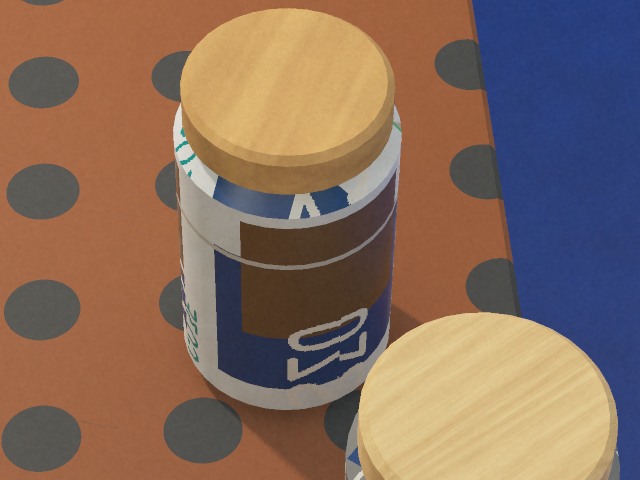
From the look of it, the jar located at (287, 206) is fifty-nine centimetres from the camera.
The estimated width of the jar located at (287, 206) is six centimetres.
